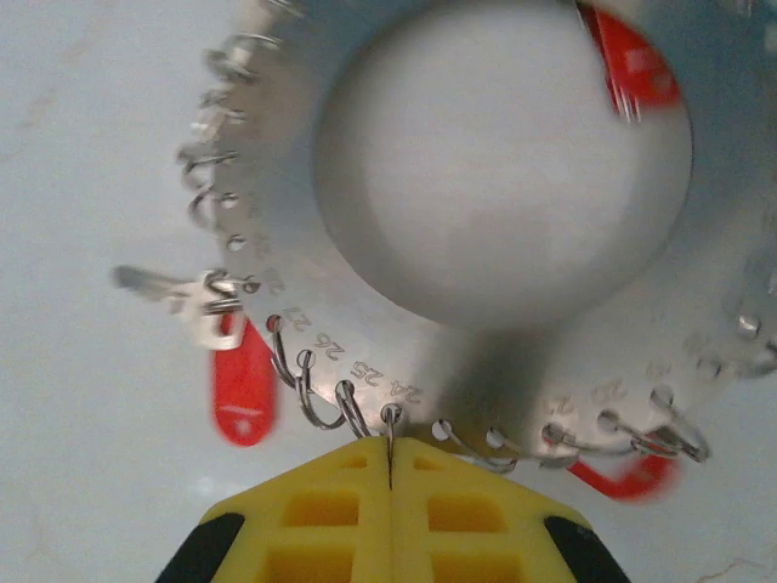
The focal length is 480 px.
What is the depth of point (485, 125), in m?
0.133
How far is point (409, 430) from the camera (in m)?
0.119
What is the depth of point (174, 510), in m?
0.167
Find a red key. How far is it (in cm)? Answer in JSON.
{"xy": [243, 384], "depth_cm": 15.4}
